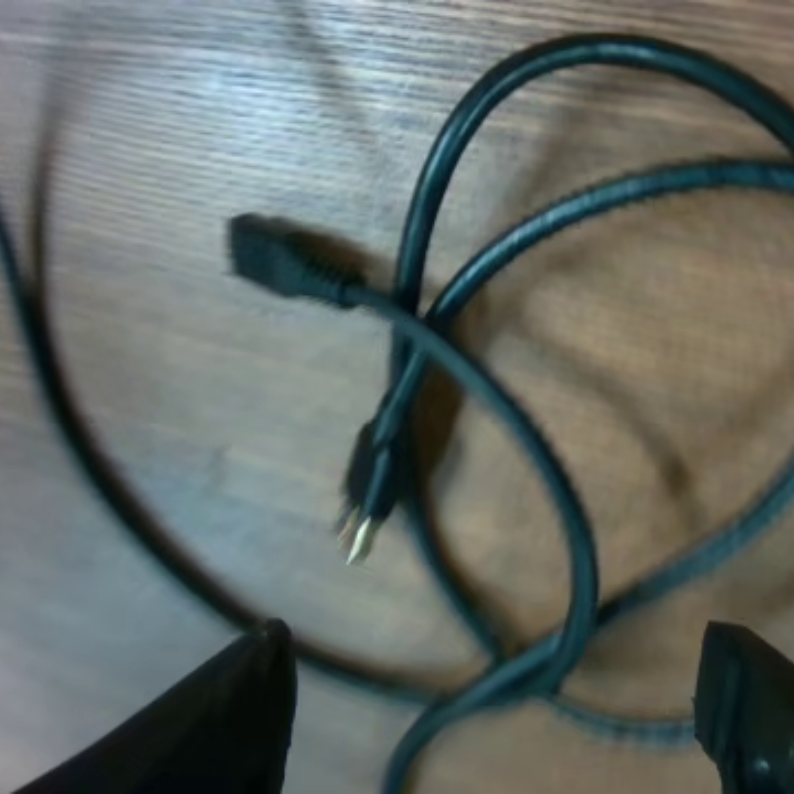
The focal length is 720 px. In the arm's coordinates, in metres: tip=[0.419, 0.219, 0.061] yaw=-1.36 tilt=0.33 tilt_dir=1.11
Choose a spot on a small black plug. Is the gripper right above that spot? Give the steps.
Small black plug: pixel (276, 263)
Going straight down, the gripper lands at: (589, 480)
Gap right in the picture ≈ -0.074 m
Gap up in the picture ≈ 0.046 m
Picture right, in the arm's axes = (cos(yaw), sin(yaw)) = (cos(-1.36), sin(-1.36)) = (0.209, -0.978)
Picture up, in the arm's axes = (-sin(yaw), cos(yaw)) = (0.978, 0.209)
Move = gap right * picture right + gap up * picture up = -0.074 * (0.209, -0.978) + 0.046 * (0.978, 0.209) = (0.030, 0.082) m
New position = tip + move = (0.419, 0.219) + (0.030, 0.082) = (0.449, 0.301) m
Distance to move = sqrt(0.030^2 + 0.082^2) = 0.087 m
Lined up (within 0.02 m)? 0.087 >= 0.02, so no
